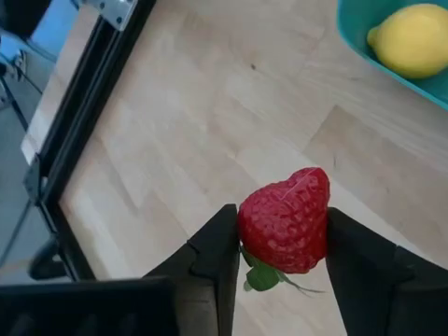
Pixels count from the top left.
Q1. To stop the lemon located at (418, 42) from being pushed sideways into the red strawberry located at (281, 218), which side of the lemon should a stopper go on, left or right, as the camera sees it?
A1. left

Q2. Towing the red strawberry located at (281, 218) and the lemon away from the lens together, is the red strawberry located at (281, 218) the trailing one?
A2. yes

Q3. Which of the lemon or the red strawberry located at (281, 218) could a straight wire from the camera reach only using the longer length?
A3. the lemon

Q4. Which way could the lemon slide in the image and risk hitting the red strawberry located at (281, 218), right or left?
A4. left

